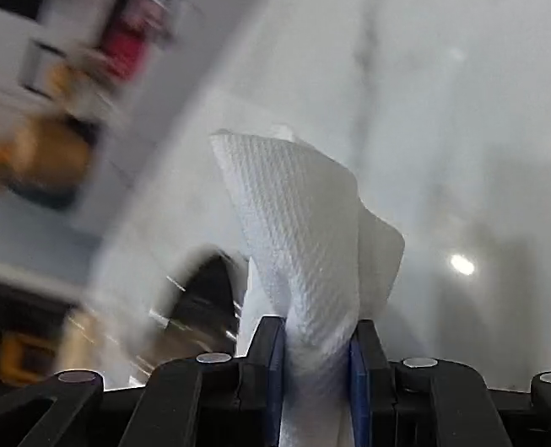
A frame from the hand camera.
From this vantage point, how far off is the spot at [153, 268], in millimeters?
635 millimeters
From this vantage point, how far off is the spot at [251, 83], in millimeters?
510 millimeters
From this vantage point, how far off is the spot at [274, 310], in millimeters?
139 millimeters
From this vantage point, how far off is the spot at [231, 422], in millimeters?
96 millimeters
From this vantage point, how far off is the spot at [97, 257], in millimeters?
2962 millimeters
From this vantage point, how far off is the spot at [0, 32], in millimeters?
2135 millimeters
